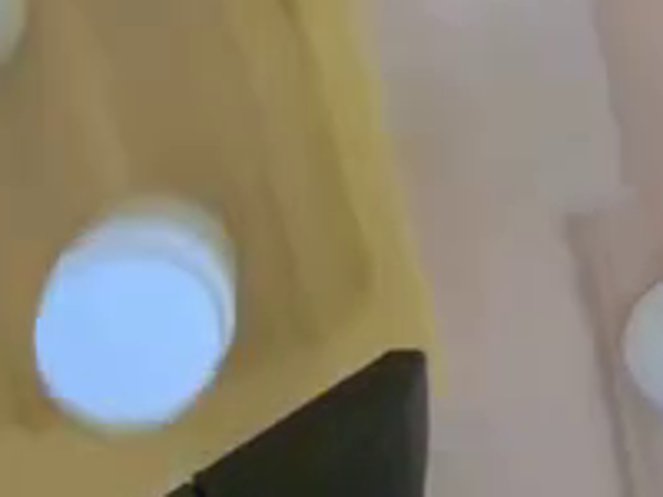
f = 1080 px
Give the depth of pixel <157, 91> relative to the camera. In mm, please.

289

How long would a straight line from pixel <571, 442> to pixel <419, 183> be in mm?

90

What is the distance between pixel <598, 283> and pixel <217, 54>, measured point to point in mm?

123

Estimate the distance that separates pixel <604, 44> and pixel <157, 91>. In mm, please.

120

